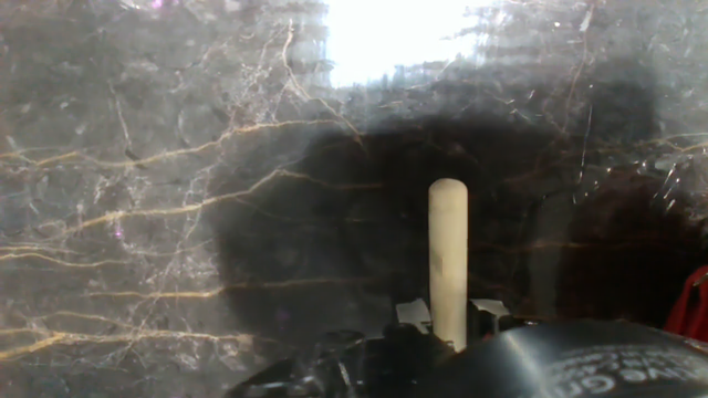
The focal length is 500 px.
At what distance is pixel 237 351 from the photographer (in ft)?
0.727

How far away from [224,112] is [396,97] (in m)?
0.068

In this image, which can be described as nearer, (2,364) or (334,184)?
(334,184)

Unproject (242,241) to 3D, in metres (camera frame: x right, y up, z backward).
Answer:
(-0.050, -0.016, -0.210)

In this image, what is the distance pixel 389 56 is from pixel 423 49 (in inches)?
0.51

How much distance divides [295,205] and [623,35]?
0.142 meters

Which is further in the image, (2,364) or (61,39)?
(2,364)

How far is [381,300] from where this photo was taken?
0.708ft

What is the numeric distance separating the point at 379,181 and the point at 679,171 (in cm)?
12.0

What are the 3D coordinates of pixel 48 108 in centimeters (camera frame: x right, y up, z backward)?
(-12.3, 3.7, -19.7)

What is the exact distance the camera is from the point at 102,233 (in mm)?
209

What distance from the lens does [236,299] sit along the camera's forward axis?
0.216 metres

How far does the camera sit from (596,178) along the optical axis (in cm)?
20.3

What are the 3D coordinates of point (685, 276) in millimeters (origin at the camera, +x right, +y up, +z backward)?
(137, -31, -212)

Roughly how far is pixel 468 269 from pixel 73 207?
0.544 feet

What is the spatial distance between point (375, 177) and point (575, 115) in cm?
8.2

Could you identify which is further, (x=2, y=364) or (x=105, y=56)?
(x=2, y=364)

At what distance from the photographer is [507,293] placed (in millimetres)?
214

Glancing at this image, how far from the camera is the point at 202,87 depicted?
0.641 ft

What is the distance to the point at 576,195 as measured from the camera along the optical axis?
0.204m

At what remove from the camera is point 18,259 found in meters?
0.212
